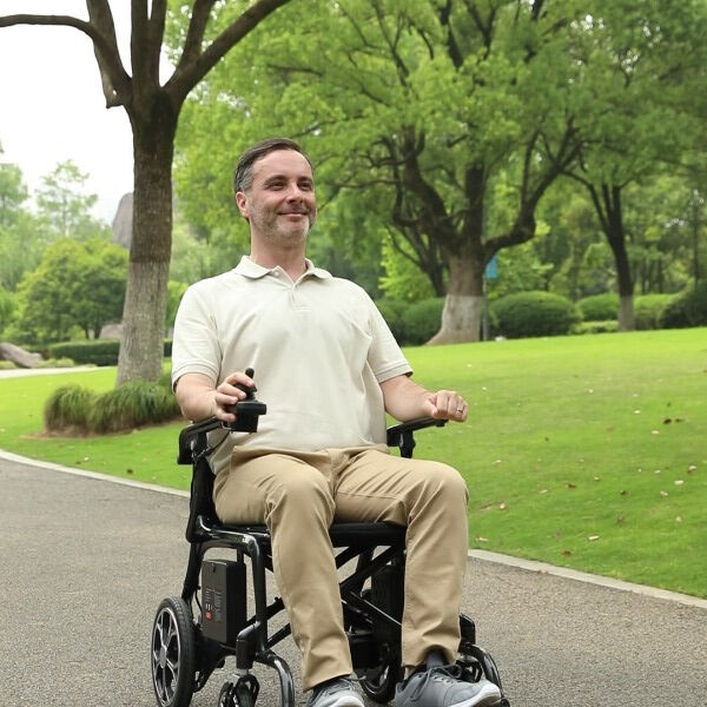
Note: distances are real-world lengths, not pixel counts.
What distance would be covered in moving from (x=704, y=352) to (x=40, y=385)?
47.0 feet

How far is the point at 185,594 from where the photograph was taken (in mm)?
4555

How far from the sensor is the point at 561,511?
871cm

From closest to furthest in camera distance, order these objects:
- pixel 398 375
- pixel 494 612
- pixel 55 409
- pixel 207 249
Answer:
pixel 398 375, pixel 494 612, pixel 55 409, pixel 207 249

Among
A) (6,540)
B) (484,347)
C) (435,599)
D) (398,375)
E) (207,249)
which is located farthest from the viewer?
(207,249)

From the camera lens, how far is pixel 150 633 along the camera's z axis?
5703 mm

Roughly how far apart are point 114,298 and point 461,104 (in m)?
29.0

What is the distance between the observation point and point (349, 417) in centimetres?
437

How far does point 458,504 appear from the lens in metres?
3.90

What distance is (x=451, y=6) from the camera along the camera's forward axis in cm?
3600

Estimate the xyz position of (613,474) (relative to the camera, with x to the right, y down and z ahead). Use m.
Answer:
(1.86, 0.87, 9.72)

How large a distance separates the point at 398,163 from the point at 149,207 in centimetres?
1970

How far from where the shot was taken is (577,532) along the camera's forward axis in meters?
8.09

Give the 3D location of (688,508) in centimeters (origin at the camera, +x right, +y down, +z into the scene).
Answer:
(206, 95, 835)

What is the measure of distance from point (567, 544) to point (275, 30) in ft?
85.3

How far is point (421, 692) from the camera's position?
12.0ft

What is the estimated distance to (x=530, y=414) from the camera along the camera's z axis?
1345cm

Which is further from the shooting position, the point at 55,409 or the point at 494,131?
the point at 494,131

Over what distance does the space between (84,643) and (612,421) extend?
25.2ft

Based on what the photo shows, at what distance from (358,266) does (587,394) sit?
163 ft

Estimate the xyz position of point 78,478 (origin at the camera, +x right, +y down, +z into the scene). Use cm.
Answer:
(-247, 113, 1219)

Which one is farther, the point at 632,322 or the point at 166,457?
the point at 632,322

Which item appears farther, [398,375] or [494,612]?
[494,612]
